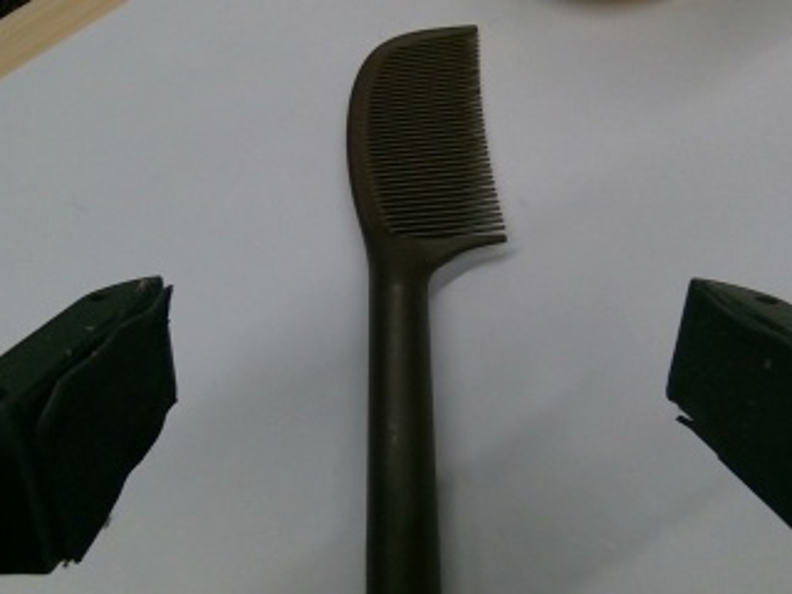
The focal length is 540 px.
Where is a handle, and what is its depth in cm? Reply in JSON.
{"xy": [414, 555], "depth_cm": 13.2}
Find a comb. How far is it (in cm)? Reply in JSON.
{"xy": [417, 154], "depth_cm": 19.3}
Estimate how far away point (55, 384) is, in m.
0.065
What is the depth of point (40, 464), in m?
0.062
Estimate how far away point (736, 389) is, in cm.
8.3
